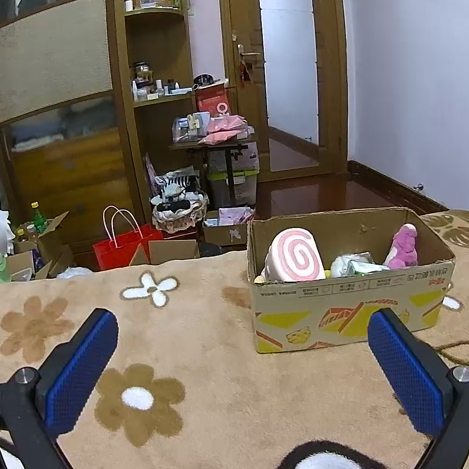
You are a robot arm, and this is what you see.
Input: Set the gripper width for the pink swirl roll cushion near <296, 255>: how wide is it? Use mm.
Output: About 59 mm
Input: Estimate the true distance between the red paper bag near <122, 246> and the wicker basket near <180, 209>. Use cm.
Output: About 46.1 cm
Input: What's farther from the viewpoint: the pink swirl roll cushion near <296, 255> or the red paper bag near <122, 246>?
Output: The red paper bag
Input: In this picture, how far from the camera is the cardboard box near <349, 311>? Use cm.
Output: About 30.2 cm
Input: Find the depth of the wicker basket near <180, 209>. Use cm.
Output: About 132.3 cm
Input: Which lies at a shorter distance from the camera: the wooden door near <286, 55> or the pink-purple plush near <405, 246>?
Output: The pink-purple plush
